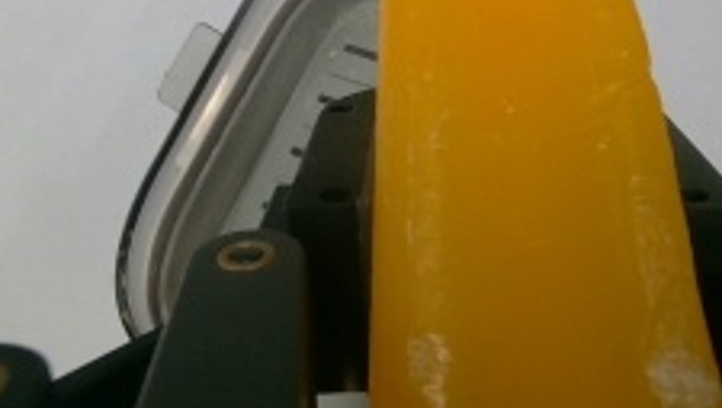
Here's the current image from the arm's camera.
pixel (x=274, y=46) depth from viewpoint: 7 in
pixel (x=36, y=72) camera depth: 9 in
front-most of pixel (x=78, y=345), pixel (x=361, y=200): Pixel (x=361, y=200)
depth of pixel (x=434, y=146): 3 in
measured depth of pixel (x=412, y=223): 3 in
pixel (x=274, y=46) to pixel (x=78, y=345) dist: 4 in
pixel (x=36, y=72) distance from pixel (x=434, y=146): 7 in
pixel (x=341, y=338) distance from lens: 3 in
